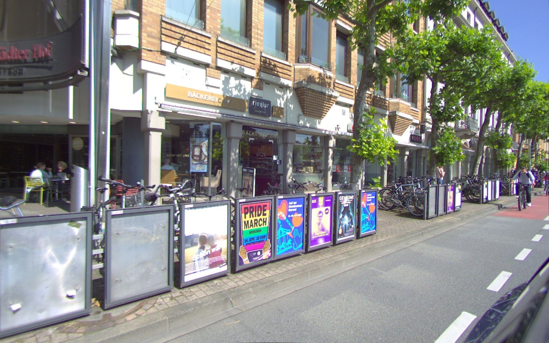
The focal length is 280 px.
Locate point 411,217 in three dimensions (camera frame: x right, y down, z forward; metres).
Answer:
(4.15, 1.38, 8.37)

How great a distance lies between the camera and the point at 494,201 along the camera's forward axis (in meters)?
12.8

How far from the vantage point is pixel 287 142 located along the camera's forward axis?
1068 cm

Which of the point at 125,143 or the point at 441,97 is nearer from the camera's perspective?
the point at 125,143

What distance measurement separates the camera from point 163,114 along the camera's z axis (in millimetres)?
7504

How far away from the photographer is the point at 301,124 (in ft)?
36.3

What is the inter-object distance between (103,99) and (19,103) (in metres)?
4.73

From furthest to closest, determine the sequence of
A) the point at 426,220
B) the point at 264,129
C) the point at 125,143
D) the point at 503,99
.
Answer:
1. the point at 503,99
2. the point at 264,129
3. the point at 125,143
4. the point at 426,220

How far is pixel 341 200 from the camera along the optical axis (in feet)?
17.3

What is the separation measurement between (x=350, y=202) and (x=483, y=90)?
1348 cm

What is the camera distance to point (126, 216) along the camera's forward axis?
22.8ft

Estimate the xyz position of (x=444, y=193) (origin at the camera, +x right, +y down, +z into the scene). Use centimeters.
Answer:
(533, 74, 870)

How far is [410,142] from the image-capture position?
16633 mm

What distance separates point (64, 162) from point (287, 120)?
8.16 meters

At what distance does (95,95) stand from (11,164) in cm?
1680

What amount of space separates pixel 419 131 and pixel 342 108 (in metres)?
8.35

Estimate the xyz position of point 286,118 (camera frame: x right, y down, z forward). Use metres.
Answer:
(0.57, -1.78, 10.58)

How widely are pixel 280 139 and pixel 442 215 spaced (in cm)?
591

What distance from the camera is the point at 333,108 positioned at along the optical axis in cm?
1239

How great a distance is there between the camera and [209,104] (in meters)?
8.53

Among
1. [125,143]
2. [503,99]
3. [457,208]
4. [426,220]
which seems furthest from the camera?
[503,99]

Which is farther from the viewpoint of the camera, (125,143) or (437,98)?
(437,98)

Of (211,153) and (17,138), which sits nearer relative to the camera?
(211,153)
